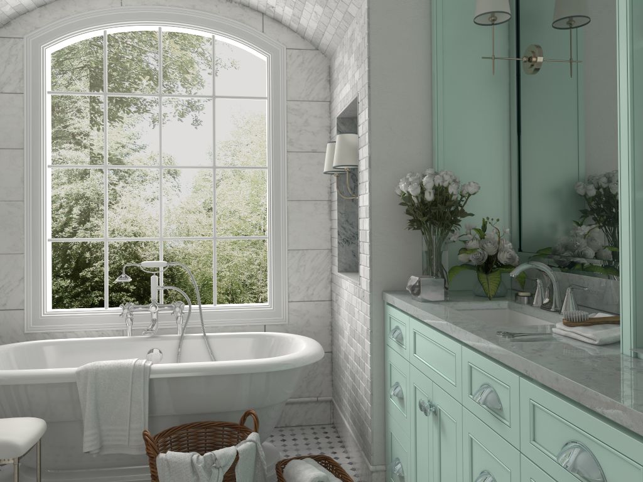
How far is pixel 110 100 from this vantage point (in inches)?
348

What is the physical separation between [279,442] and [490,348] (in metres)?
2.54

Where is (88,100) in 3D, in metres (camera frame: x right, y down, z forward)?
(-3.69, -1.85, 8.79)

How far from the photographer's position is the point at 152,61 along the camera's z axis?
29.3 ft

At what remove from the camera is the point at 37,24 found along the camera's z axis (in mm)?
3884

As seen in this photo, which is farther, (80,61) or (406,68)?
(80,61)

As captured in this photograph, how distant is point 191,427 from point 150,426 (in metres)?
0.31

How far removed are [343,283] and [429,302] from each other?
120cm

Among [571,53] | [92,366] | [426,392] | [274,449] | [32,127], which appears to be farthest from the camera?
[32,127]

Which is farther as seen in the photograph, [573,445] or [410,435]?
[410,435]

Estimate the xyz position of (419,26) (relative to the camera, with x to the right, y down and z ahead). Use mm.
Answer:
(534, -1045, 3044)

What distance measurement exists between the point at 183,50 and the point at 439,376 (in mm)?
8082

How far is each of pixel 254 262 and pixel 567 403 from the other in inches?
316

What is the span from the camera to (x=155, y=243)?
892cm

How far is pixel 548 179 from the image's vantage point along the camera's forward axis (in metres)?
2.70

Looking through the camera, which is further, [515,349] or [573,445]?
[515,349]

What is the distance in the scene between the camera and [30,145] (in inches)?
152

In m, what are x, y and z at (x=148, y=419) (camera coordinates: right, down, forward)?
(-0.94, 1.10, 3.02)

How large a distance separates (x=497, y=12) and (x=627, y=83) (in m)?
1.35

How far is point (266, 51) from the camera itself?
4121 millimetres

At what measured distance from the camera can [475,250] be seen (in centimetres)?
270

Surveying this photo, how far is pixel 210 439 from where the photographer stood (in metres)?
2.88

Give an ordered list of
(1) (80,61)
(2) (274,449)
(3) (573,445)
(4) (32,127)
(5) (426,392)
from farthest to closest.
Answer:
(1) (80,61)
(4) (32,127)
(2) (274,449)
(5) (426,392)
(3) (573,445)
